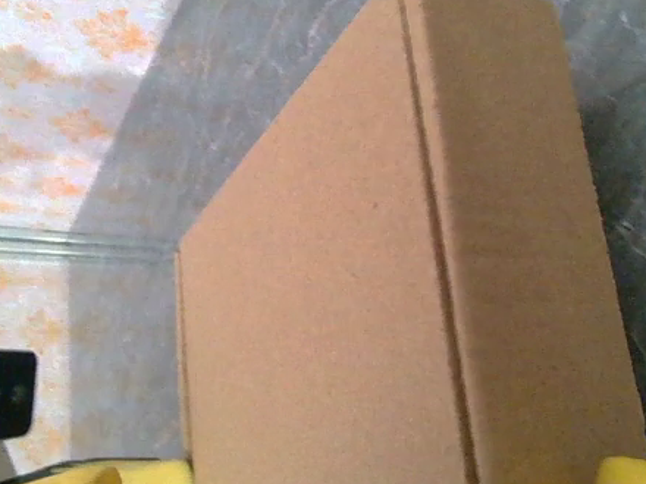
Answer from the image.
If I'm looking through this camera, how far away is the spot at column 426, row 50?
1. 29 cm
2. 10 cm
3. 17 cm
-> 2.
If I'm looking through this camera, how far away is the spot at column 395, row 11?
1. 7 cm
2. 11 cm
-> 2.
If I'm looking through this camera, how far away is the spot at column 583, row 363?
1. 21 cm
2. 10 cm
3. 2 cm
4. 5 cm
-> 2.
